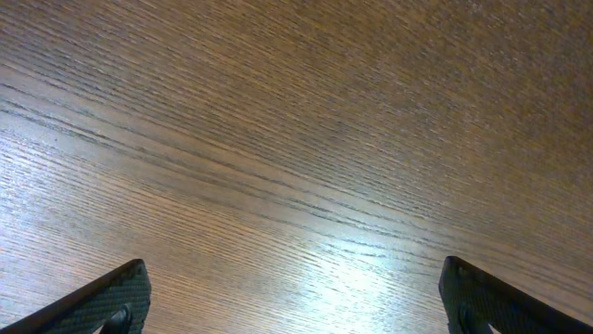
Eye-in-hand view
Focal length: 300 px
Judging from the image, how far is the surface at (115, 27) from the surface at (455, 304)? ~16 cm
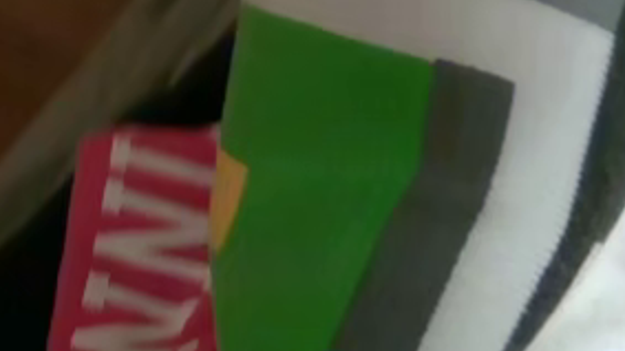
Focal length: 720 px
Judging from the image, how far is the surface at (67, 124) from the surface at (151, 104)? ~7 cm
